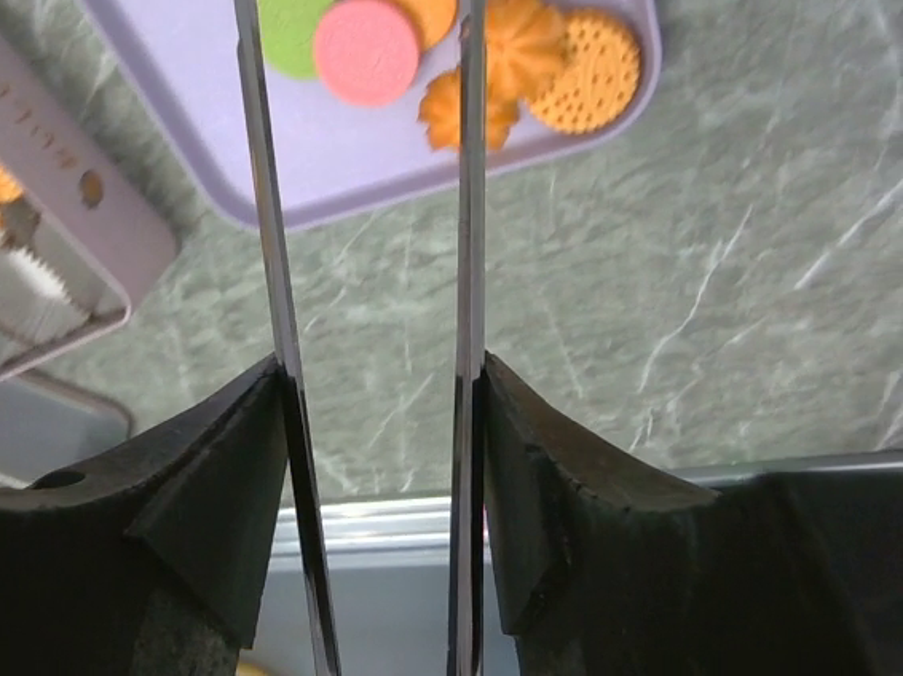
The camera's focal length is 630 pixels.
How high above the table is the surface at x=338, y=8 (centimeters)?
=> About 1.9 cm.
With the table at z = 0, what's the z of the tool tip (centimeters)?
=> About 17.1 cm.
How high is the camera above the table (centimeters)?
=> About 27.4 cm.
